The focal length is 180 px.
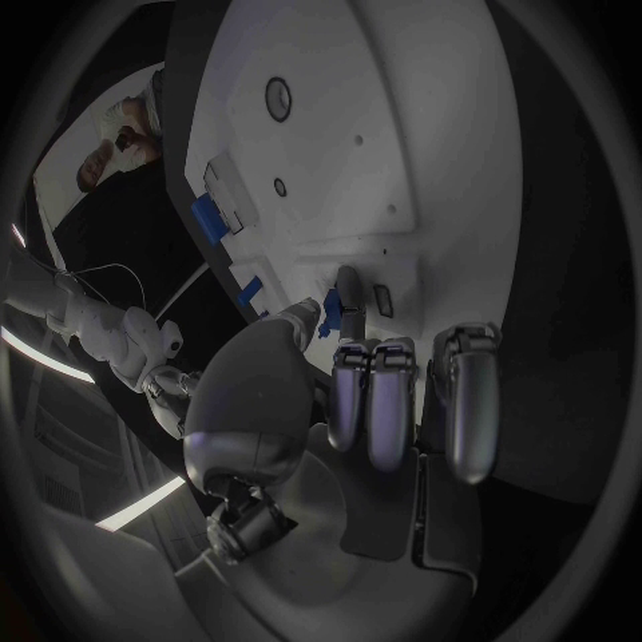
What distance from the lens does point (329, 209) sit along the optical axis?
0.11 meters

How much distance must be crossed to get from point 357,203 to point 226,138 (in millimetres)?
151

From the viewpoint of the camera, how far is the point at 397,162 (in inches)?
2.59

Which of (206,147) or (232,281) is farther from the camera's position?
(232,281)

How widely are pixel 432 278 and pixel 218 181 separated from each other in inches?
7.99

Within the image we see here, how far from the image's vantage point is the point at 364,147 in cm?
7.0

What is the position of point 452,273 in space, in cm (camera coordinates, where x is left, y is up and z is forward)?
(-7.4, 2.2, 8.8)

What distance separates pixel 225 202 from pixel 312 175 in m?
0.13

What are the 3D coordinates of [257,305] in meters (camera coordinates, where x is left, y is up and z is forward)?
(0.127, 0.025, 0.336)

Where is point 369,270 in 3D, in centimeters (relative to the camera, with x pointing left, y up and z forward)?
(-3.1, 2.8, 11.9)

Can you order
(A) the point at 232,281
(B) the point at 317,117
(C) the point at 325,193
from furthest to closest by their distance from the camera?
1. (A) the point at 232,281
2. (C) the point at 325,193
3. (B) the point at 317,117

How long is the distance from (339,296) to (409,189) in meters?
0.08

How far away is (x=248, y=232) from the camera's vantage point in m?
0.22

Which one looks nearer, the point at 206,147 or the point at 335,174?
the point at 335,174

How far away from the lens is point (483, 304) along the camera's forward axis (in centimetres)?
8.3

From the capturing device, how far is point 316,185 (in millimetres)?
102

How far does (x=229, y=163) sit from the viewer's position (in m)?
0.14

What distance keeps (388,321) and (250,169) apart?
0.16m

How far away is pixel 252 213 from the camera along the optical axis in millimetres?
174

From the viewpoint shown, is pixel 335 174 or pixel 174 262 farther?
pixel 174 262

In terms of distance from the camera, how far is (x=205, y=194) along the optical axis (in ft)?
0.68

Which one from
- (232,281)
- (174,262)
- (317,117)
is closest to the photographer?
(317,117)
